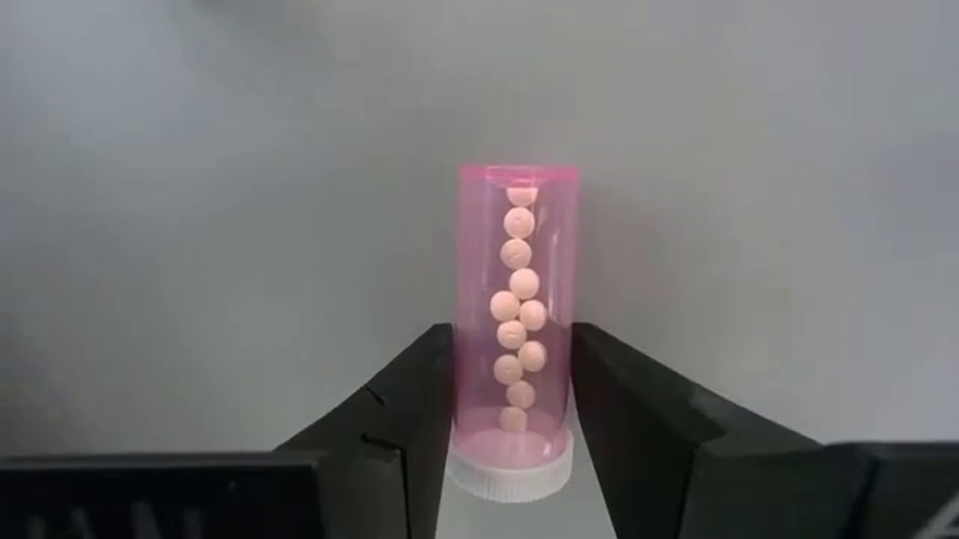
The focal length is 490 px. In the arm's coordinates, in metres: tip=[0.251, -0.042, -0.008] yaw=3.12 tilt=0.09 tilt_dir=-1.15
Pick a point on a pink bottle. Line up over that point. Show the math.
Pink bottle: at (514, 300)
Where the gripper would land: (524, 352)
Offset right in the image ≈ -0.003 m
Offset up in the image ≈ 0.016 m
Image right, in the arm's axes = (cos(yaw), sin(yaw)) = (cos(3.12), sin(3.12)) = (-1.000, 0.022)
Image up, in the arm's axes = (-sin(yaw), cos(yaw)) = (-0.022, -1.000)
Move = offset right * image right + offset up * image up = -0.003 * (-1.000, 0.022) + 0.016 * (-0.022, -1.000) = (0.003, -0.016) m
Target = tip + move = (0.251, -0.042) + (0.003, -0.016) = (0.254, -0.058) m
Length of the move = sqrt(0.003^2 + (-0.016)^2) = 0.016 m
Lined up before moving (within 0.02 m)? 0.016 < 0.02, so yes
